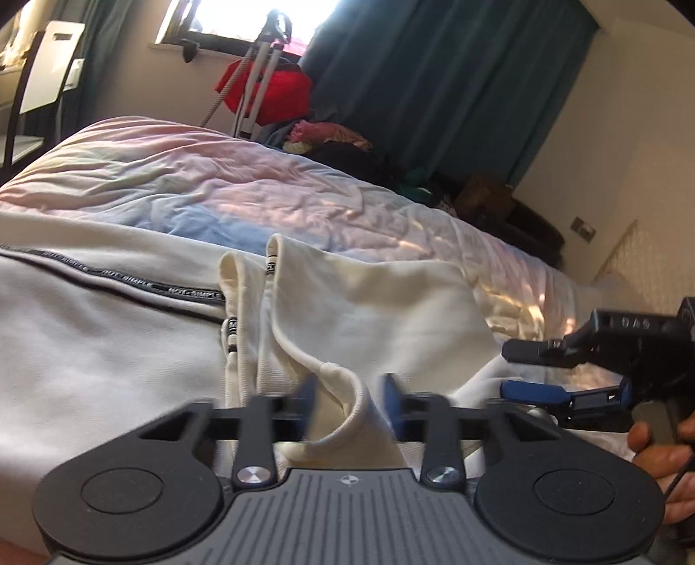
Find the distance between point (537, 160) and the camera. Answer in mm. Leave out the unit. 1763
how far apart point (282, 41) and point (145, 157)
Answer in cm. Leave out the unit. 95.2
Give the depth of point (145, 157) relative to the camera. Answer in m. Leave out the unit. 0.389
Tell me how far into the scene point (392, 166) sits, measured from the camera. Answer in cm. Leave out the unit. 126.7
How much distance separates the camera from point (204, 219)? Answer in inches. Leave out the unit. 13.8
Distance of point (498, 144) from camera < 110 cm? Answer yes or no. No.
